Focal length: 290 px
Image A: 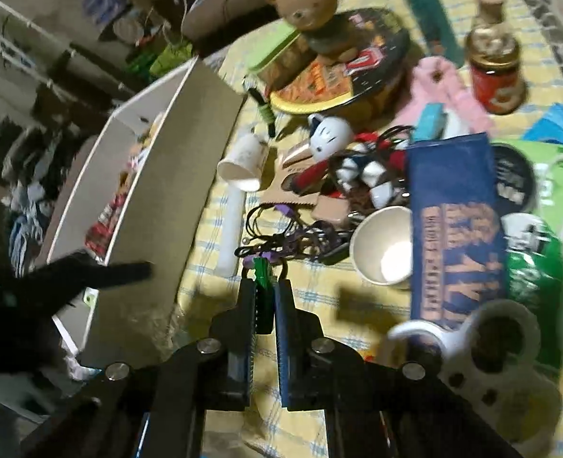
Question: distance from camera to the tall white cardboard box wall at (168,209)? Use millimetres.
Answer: 327 millimeters

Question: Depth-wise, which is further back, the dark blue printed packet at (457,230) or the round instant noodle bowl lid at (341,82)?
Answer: The round instant noodle bowl lid

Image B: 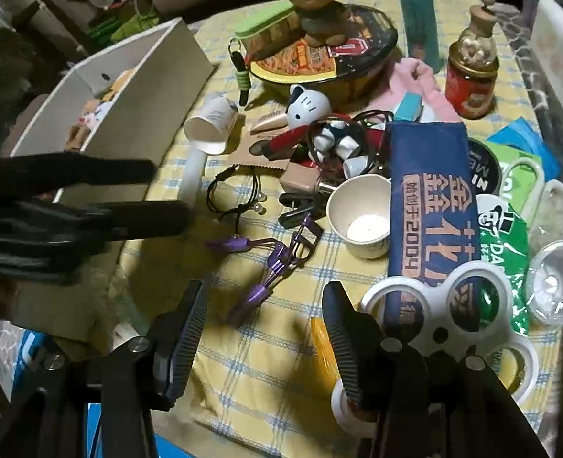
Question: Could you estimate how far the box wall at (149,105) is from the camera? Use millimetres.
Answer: 297 millimeters

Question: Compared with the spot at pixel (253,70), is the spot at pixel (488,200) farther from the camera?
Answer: No

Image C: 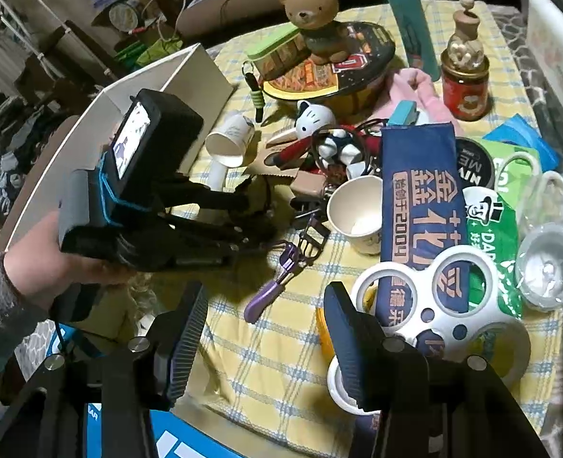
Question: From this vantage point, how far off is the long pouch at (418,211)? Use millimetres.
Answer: 171 millimeters

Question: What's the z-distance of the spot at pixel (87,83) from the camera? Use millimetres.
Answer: 1302 millimeters

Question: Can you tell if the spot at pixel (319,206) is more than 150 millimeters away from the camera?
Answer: Yes

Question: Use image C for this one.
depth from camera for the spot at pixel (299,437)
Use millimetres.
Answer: 182 millimeters

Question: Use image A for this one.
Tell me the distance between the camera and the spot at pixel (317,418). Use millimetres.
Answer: 193 millimeters

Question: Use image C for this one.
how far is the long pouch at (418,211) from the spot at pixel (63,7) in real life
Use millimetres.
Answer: 2303 millimeters

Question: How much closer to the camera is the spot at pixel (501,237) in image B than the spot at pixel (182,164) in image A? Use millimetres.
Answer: 186 millimeters

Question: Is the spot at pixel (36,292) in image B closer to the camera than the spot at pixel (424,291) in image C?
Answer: No

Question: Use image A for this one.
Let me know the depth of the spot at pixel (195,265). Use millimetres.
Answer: 339 millimeters

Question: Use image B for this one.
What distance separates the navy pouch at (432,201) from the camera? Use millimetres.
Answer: 158 millimeters

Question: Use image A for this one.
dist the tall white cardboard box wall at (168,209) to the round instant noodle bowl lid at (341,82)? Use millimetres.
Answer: 233 millimeters

